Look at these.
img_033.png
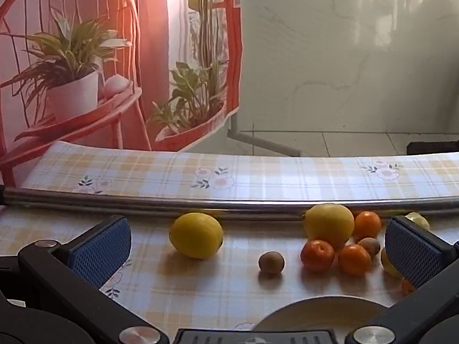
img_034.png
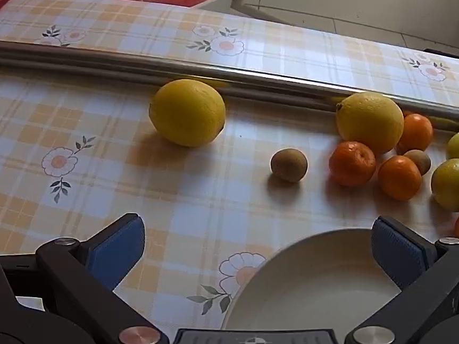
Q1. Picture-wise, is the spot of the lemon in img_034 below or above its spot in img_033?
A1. Above.

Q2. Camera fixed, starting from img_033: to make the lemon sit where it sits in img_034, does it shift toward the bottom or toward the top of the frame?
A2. Toward the top.

